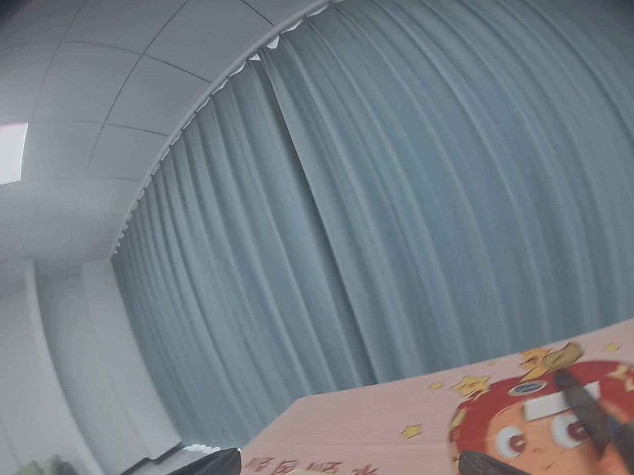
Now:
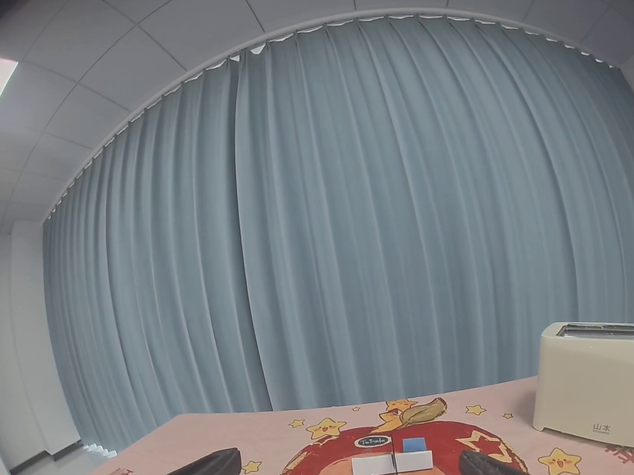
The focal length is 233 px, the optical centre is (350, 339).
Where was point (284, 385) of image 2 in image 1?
[388, 358]
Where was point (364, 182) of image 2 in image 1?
[432, 142]
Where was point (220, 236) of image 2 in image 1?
[298, 224]
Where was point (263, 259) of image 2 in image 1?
[347, 238]
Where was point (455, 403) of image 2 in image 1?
[590, 344]
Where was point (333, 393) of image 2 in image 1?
[437, 360]
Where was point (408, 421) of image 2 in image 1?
[553, 366]
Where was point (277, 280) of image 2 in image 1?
[366, 255]
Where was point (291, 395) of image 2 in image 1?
[396, 367]
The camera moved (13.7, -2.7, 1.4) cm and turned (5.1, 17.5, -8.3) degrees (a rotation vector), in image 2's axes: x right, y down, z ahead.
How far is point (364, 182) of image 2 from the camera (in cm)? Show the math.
In image 1: (432, 142)
Lens distortion: too large to triangulate
Depth ~ 90.5 cm
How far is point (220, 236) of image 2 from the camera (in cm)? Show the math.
In image 1: (298, 224)
Lens distortion: too large to triangulate
Depth ~ 100.3 cm
